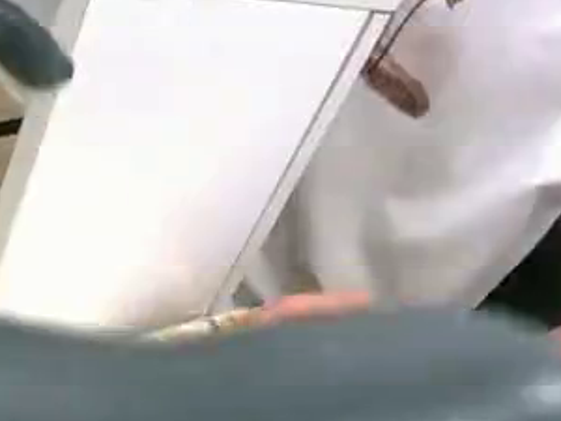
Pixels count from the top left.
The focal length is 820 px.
(1) Which is the more faraway one, the spot at pixel [384, 272] or the spot at pixel [60, 152]?
Options: the spot at pixel [60, 152] | the spot at pixel [384, 272]
Solution: the spot at pixel [384, 272]
(2) Estimate how far from the lens the spot at pixel [530, 171] is.
Options: 0.346 meters | 0.677 meters | 2.588 meters | 1.323 meters
Solution: 0.677 meters
(3) Let me know the depth of the spot at pixel [520, 49].
Options: 1.334 meters | 0.649 meters
Solution: 0.649 meters
(4) Tell me the distance from the viewpoint to the spot at pixel [455, 12].
Options: 0.446 meters | 0.668 meters | 0.999 meters
Solution: 0.668 meters
